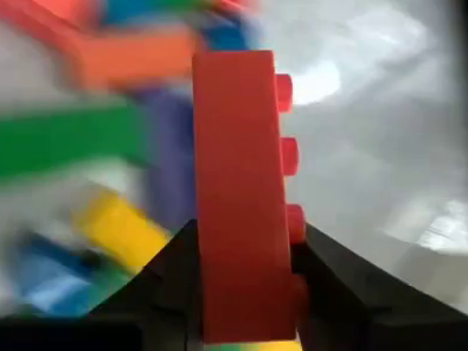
- Hey, how wide's the long red block?
[a] 1.9 cm [b] 0.5 cm [c] 0.9 cm [d] 0.2 cm
- a
- Measure longest side of the long red block.
[a] 3.7 cm [b] 6.5 cm
- b
